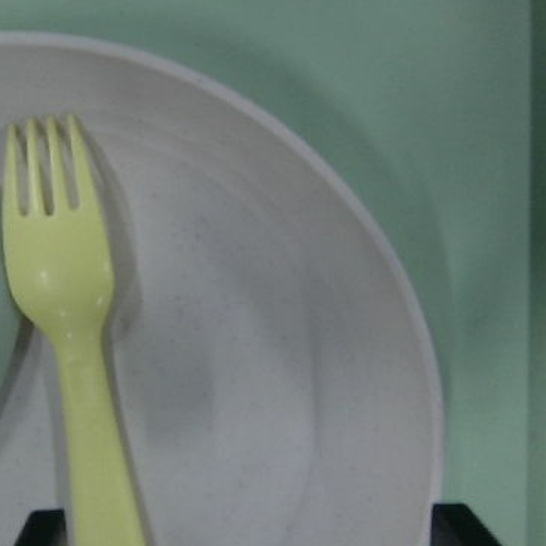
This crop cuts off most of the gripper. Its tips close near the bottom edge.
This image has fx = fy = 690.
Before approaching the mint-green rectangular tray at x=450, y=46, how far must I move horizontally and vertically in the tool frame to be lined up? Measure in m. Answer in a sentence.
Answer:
The in-plane displacement from the gripper axis to the mint-green rectangular tray at x=450, y=46 amounts to 0.055 m right and 0.117 m up.
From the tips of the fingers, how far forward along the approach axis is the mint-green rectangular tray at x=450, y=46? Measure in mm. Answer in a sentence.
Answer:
For the fingertips to be even with the mint-green rectangular tray at x=450, y=46, the arm must advance 32 mm.
